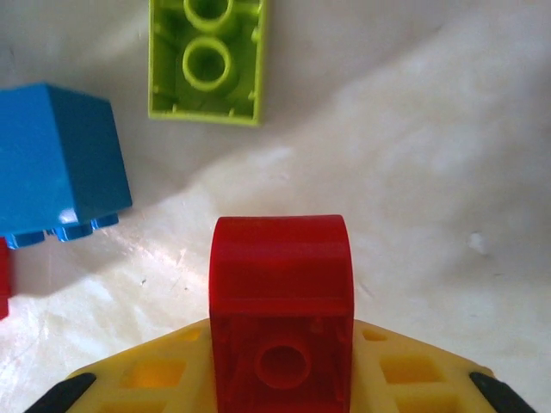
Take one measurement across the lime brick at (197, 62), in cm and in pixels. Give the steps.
Actual span: about 3.1 cm
Endpoints: (149, 62), (263, 62)
Span in pixels = 263 - 149 = 114 px
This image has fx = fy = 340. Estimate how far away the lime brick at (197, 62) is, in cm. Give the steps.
Distance from the camera = focal length * actual span / span in pixels = 340 * 3.1 / 114 = 9.2 cm
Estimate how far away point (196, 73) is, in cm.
9.9
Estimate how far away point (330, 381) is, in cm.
8.1
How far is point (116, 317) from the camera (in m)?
0.131
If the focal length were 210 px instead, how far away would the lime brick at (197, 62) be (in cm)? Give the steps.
Distance from the camera = focal length * actual span / span in pixels = 210 * 3.1 / 114 = 5.7 cm
